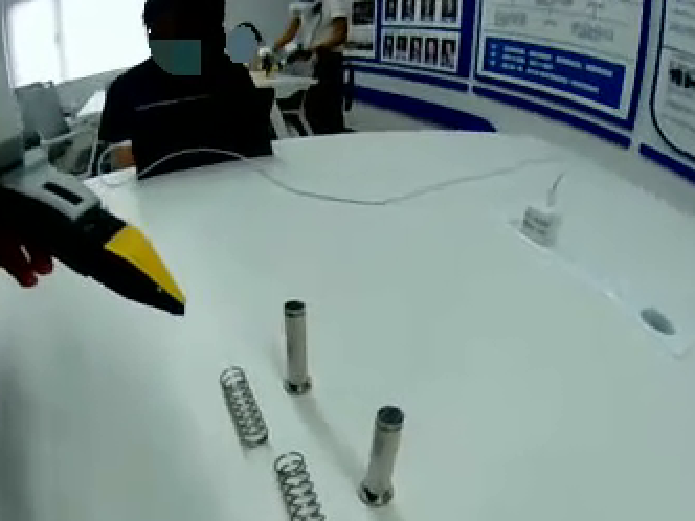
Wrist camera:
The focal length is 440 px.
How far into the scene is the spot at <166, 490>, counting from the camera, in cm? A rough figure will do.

18

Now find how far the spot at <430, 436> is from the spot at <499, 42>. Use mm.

2886

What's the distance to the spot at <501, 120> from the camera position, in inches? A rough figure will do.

106

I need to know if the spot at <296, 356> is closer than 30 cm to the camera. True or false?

True.

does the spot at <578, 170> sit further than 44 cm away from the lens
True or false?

True.

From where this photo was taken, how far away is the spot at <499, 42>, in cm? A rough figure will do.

248

